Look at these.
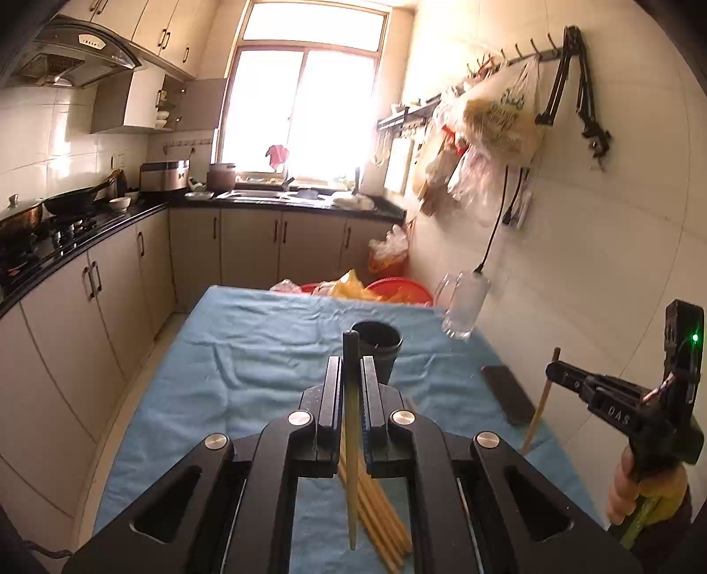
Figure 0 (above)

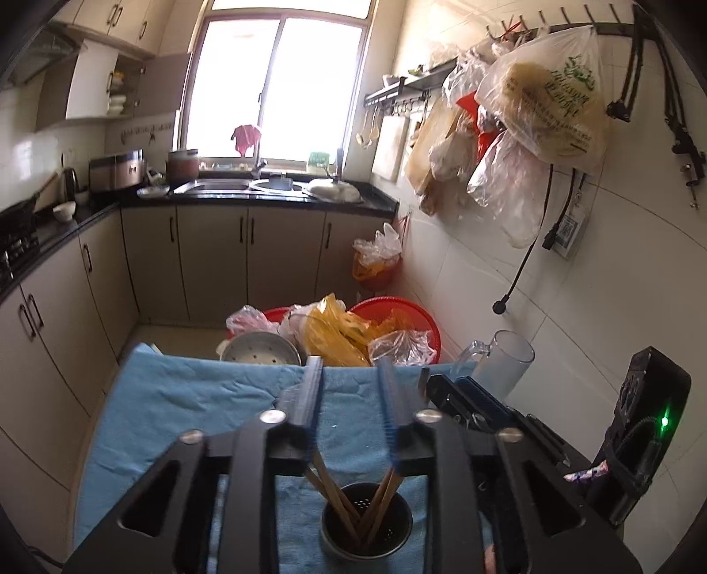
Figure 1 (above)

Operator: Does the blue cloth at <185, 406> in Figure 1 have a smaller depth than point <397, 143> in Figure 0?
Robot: yes
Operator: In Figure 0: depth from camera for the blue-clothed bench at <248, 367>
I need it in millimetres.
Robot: 428 millimeters
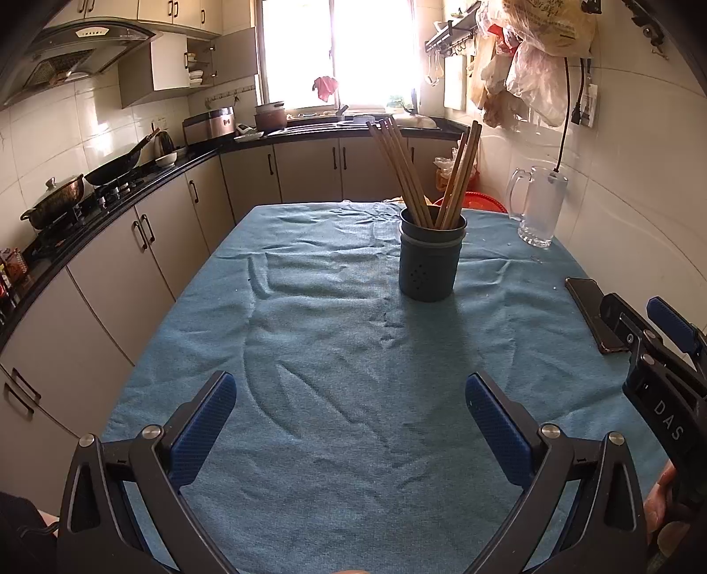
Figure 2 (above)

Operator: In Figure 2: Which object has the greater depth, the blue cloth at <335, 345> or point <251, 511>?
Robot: the blue cloth at <335, 345>
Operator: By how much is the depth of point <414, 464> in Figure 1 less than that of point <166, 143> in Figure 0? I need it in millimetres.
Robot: 1443 millimeters
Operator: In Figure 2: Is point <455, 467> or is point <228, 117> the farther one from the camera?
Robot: point <228, 117>
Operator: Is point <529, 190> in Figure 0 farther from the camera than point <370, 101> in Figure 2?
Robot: no
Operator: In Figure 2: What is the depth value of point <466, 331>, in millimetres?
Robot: 301 millimeters
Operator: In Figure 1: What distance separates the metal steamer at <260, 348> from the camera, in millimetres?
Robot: 771 millimeters
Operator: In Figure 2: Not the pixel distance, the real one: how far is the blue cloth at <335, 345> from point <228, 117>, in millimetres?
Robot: 1671 millimeters
